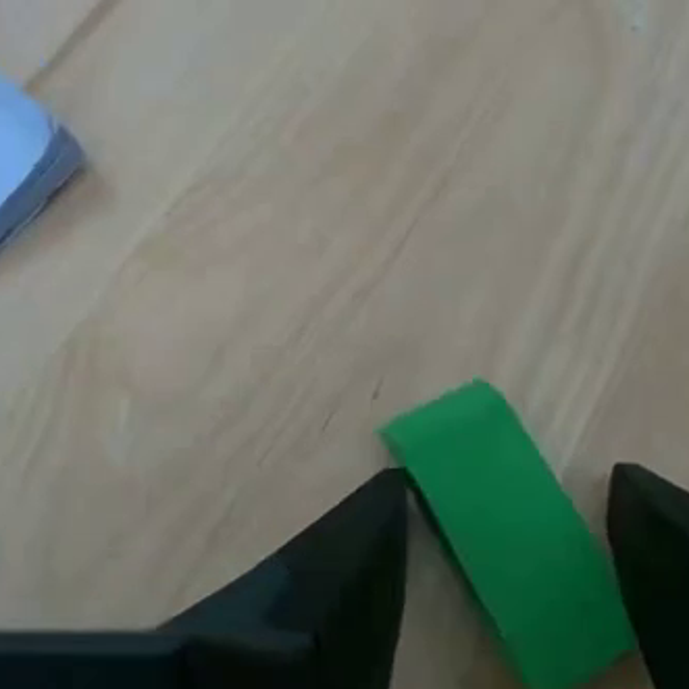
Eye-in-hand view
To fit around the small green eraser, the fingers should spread twenty-one millimetres.
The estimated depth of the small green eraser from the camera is one hundred four millimetres.
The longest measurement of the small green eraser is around forty-eight millimetres.
